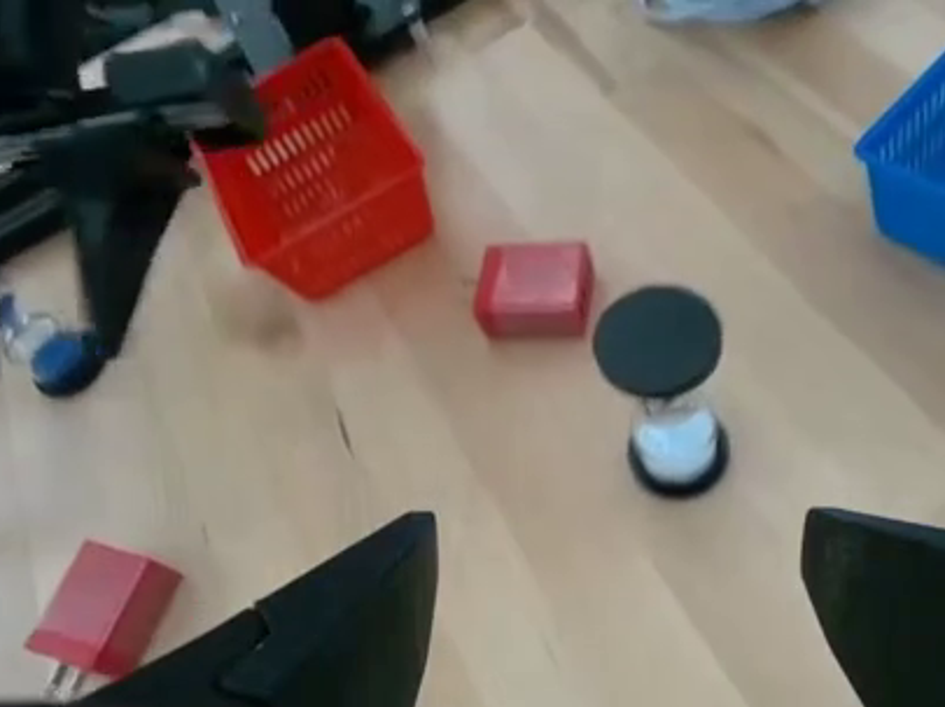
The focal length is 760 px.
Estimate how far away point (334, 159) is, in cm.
50.2
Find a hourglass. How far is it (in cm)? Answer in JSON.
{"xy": [659, 337], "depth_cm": 27.2}
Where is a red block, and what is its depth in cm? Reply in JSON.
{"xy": [533, 295], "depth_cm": 38.8}
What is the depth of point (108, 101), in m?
0.26
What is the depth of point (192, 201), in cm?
52.2
